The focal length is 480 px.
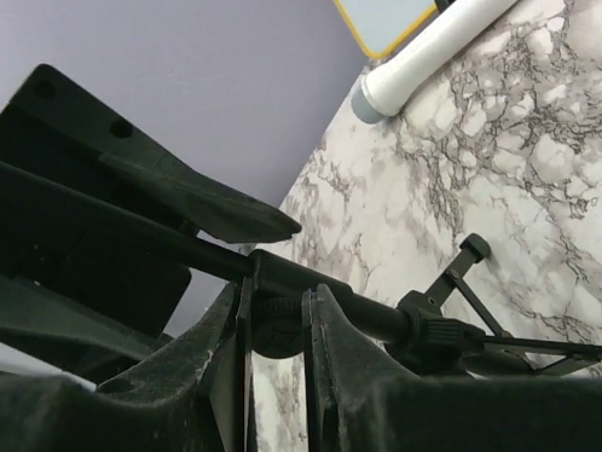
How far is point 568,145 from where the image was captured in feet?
0.882

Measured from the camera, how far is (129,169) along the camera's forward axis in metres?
0.173

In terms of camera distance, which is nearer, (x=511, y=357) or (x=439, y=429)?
(x=439, y=429)

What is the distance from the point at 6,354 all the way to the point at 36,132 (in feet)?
1.172

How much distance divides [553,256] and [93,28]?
594 millimetres

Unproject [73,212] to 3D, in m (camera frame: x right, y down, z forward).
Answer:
(-0.067, -0.004, 0.139)

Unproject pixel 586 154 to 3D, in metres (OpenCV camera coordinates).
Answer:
(0.156, -0.039, 0.256)

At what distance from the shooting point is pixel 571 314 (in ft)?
0.743

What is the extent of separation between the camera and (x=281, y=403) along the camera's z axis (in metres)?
0.456

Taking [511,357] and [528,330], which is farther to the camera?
[528,330]

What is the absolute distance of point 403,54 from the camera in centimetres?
43.0

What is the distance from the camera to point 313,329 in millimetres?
108

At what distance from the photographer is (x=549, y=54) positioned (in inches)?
12.34

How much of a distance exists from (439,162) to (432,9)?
0.545 ft

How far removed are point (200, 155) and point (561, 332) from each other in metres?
0.565

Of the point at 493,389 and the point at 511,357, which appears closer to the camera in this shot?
the point at 493,389

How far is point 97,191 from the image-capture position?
0.190 metres

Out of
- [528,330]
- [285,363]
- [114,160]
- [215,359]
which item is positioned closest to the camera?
[215,359]

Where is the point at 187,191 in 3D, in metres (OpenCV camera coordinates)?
(-0.039, -0.012, 0.164)

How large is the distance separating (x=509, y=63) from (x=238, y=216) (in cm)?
28.2

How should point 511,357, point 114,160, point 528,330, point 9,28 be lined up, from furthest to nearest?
point 9,28 → point 528,330 → point 511,357 → point 114,160

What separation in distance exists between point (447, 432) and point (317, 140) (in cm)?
68.7

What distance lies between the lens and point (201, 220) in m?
0.183
